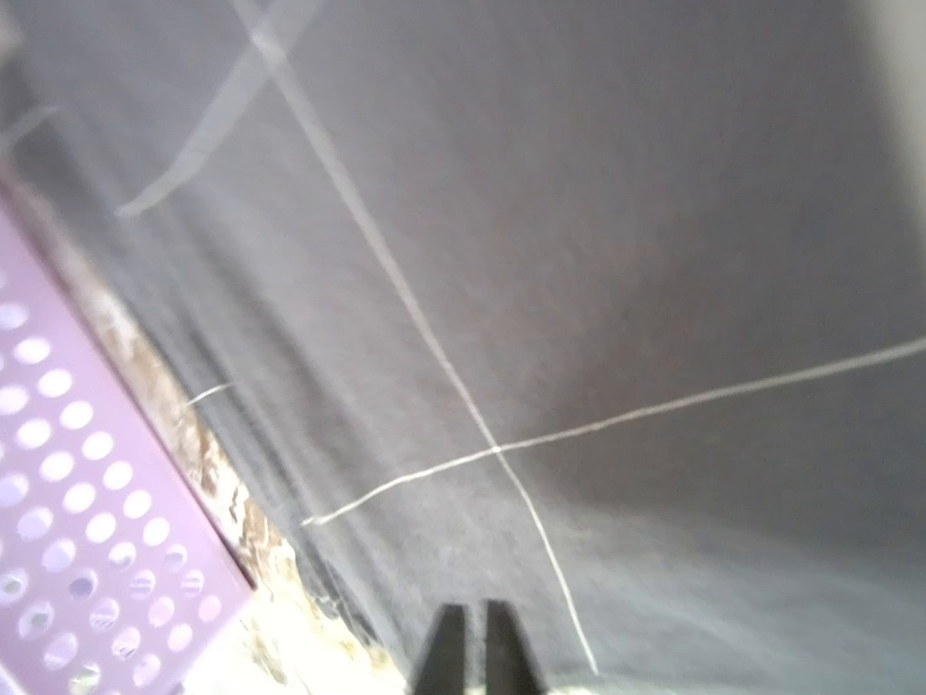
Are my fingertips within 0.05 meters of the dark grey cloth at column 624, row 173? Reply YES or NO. NO.
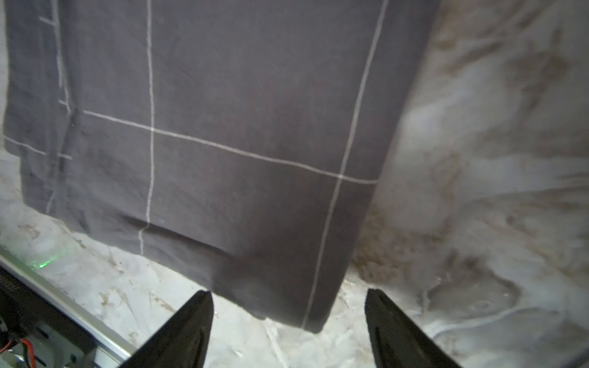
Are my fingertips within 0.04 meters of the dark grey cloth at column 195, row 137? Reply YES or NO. NO.
